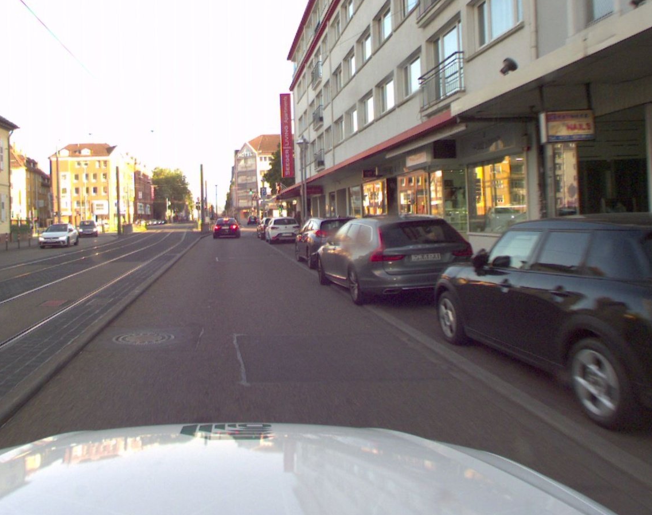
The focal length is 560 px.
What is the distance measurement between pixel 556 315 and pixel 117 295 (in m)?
7.80

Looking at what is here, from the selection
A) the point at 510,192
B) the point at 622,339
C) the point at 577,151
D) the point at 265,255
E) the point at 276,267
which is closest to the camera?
the point at 622,339

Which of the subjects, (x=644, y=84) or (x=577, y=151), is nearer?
(x=644, y=84)

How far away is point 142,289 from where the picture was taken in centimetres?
1111

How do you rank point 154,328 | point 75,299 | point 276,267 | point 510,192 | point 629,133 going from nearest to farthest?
1. point 154,328
2. point 75,299
3. point 629,133
4. point 510,192
5. point 276,267

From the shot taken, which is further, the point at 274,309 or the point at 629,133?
the point at 629,133

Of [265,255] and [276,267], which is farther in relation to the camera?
[265,255]

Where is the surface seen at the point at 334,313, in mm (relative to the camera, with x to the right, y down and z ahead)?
(35, 859, 9031)

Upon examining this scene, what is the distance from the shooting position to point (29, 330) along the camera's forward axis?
7049 mm

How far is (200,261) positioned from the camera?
1964 centimetres

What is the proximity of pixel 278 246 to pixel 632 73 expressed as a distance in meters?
20.3

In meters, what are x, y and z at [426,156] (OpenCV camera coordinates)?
(2.54, -2.72, 15.65)

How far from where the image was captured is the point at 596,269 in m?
4.64

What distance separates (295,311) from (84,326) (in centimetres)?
338

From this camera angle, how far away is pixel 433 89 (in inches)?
719

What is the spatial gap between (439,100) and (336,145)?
49.1ft

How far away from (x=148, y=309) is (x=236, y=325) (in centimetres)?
203

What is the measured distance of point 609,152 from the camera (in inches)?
477

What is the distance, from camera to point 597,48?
7600 millimetres

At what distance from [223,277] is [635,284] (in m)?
10.9

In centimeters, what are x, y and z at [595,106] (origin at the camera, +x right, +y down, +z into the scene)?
(454, -263, 1064)

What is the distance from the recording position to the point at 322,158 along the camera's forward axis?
38.7 m

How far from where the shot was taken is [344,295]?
36.6 feet
